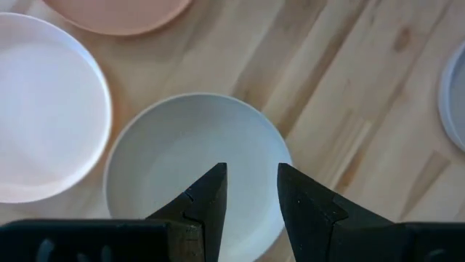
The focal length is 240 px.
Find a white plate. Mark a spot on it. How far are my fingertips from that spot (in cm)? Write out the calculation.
Where the fingertips would meet: pixel (255, 174), depth ≈ 11.0 cm
White plate: pixel (55, 105), depth ≈ 25.3 cm
Ahead = object depth - fingertip depth = 25.3 - 11.0 = 14.3 cm
Right of the fingertips ≈ -20.4 cm
Down from the fingertips ≈ -4.9 cm
Distance = √(ahead² + right² + down²) = √(14.3² + (-20.4)² + (-4.9)²) = 25.4 cm
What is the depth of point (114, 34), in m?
0.244
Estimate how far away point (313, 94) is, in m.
0.288
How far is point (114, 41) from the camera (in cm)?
25.6
